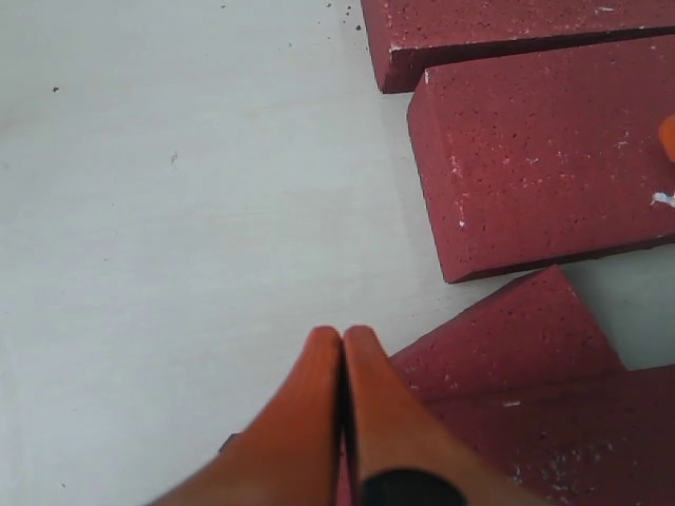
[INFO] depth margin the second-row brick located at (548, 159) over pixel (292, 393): 195 millimetres.
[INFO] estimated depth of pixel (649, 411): 209 millimetres.
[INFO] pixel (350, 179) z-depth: 321 millimetres.
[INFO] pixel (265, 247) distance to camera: 305 millimetres.
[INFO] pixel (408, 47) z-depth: 293 millimetres.
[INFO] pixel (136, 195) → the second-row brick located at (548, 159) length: 234 millimetres.
